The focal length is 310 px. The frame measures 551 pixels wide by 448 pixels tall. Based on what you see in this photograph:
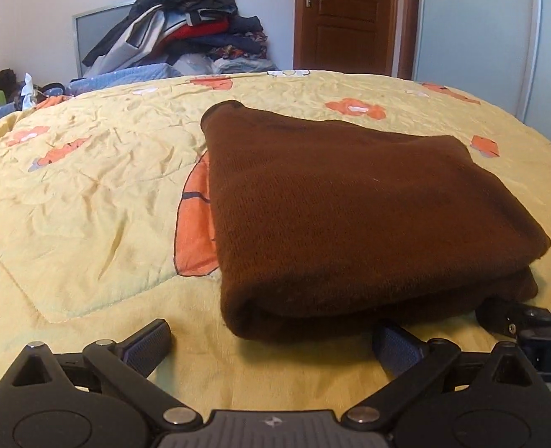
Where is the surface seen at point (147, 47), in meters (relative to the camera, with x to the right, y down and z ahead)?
(-0.754, -1.069, 1.557)

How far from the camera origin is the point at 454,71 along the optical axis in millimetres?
1114

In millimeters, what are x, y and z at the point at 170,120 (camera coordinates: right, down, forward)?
(-148, -149, 413)

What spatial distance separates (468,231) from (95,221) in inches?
10.06

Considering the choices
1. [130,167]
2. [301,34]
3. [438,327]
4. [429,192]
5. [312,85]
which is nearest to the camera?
[438,327]

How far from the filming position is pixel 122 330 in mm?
144

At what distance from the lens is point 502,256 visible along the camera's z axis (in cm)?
13.6

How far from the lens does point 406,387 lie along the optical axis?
66mm

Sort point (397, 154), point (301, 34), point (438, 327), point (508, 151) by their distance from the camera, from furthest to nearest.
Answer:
point (301, 34) > point (508, 151) > point (397, 154) > point (438, 327)

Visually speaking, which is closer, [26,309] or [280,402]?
[280,402]

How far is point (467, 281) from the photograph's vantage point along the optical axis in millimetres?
132

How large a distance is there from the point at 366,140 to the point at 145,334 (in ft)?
0.785

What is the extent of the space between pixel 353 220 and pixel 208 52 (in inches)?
83.50

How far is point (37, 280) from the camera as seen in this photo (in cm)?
16.6

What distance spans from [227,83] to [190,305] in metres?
0.558

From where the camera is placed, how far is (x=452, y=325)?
0.475 feet

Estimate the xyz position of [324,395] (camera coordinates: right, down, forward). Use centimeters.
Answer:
(2.1, 7.4, 12.1)

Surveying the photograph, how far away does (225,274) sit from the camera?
133 millimetres

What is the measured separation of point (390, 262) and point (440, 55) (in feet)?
5.021

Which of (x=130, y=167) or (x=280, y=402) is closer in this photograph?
(x=280, y=402)

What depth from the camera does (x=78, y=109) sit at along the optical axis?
52.7 centimetres

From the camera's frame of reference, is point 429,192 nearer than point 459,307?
No

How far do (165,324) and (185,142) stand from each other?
252mm
